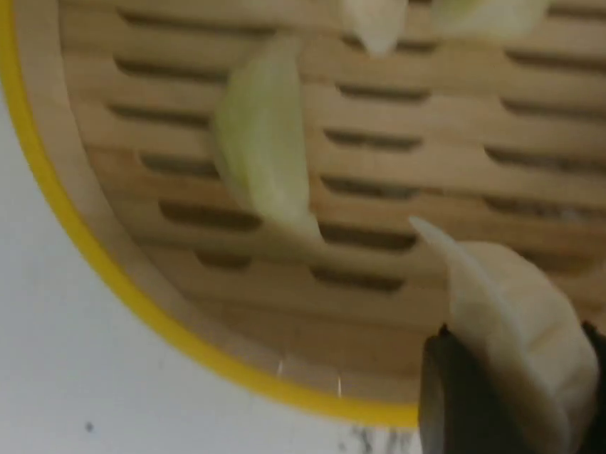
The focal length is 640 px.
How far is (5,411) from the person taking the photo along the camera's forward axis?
0.790ft

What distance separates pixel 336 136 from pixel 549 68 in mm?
66

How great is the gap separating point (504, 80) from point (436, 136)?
0.026 metres

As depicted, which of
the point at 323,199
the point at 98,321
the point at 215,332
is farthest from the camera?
the point at 98,321

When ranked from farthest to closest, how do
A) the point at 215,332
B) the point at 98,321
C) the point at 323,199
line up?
the point at 98,321 → the point at 323,199 → the point at 215,332

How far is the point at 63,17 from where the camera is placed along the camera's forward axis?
0.204m

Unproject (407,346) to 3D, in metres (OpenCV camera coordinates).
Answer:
(0.031, 0.036, 0.195)

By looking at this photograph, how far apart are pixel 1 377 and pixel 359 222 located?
0.150 m

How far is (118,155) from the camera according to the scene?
0.206 m

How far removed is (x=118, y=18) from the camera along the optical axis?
0.677 feet

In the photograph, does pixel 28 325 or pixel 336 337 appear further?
pixel 28 325

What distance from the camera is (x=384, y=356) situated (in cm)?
19.5

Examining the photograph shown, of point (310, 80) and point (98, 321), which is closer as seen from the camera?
point (310, 80)

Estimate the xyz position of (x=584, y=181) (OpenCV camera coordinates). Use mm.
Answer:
(83, -14, 197)

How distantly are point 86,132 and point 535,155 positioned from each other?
140 millimetres

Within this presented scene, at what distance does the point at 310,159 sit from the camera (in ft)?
0.675

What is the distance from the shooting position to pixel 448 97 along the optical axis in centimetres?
20.1

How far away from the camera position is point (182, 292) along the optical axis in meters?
0.201

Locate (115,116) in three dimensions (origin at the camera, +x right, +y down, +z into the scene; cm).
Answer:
(-6.1, -3.6, 20.7)

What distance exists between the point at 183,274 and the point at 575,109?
0.423ft

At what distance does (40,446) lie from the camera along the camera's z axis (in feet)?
0.787

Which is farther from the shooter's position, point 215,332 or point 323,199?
point 323,199

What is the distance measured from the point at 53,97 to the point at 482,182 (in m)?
0.133
